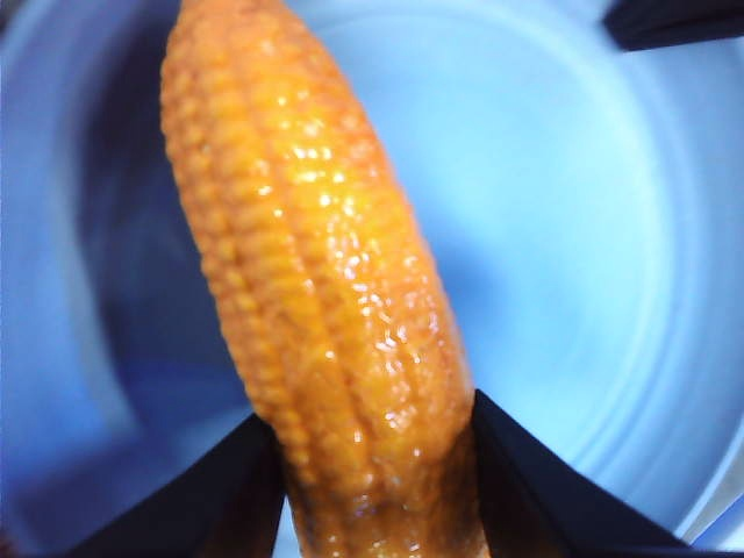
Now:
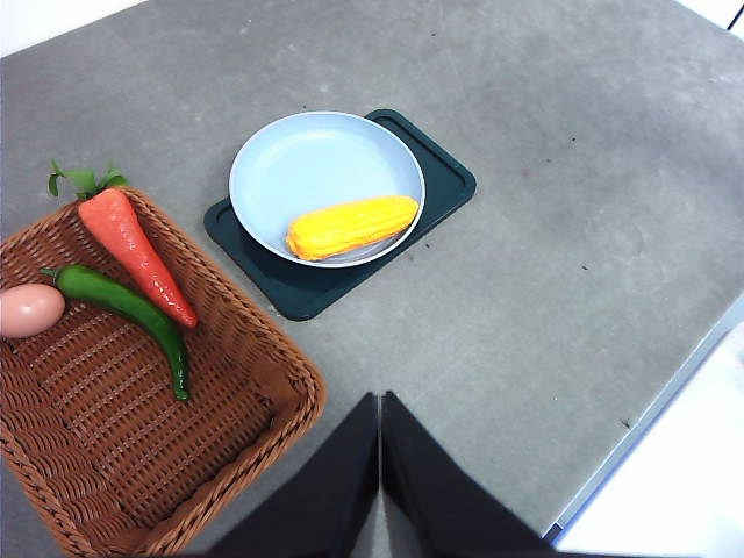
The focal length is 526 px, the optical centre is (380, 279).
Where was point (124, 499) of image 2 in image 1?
out of view
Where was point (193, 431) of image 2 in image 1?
out of view
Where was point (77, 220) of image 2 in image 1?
out of view
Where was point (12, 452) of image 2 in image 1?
out of view
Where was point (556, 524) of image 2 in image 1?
out of view
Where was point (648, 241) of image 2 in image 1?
out of view
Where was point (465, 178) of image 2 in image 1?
out of view
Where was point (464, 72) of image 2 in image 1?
out of view
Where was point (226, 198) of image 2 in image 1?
out of view
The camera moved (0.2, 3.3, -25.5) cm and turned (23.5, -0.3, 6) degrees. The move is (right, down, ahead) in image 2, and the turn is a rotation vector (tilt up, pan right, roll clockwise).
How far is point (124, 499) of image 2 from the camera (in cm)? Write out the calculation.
Match in image 1: out of view, so can't triangulate
Estimated depth ≈ 40.0 cm
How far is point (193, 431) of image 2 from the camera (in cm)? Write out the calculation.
Match in image 1: out of view, so can't triangulate
Estimated depth ≈ 43.2 cm
